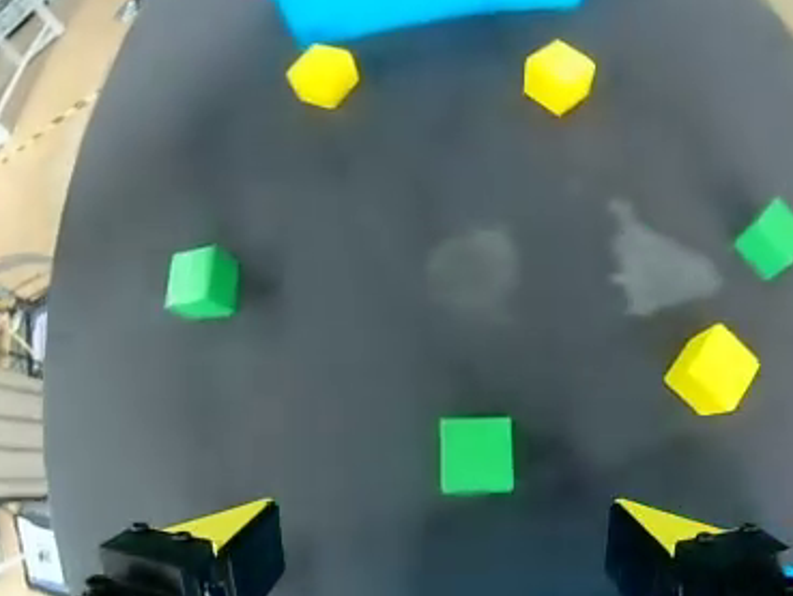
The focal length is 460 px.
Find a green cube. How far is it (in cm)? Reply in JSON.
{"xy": [478, 444], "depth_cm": 17.8}
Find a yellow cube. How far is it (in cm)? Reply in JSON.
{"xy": [559, 74], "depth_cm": 22.0}
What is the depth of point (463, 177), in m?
0.238
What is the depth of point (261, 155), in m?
0.257
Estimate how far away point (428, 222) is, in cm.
23.4
